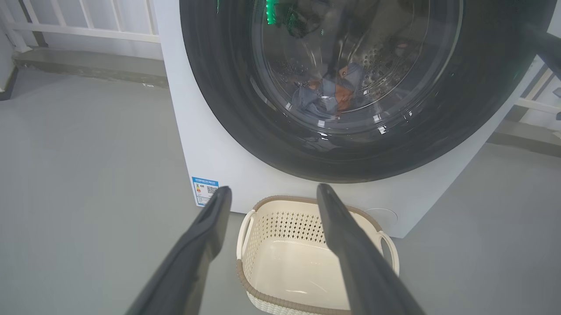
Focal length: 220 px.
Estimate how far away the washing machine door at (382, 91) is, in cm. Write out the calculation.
Physical size ≈ 44.7 cm
Endpoints: (201, 91), (510, 91)
Size in the image = 510 - 201 = 309 px
Distance from the camera = focal length × physical size / size in the image = 220 × 44.7 / 309 = 31.8 cm
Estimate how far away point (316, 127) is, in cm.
42.0
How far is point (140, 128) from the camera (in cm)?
85.2
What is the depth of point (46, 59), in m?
1.125
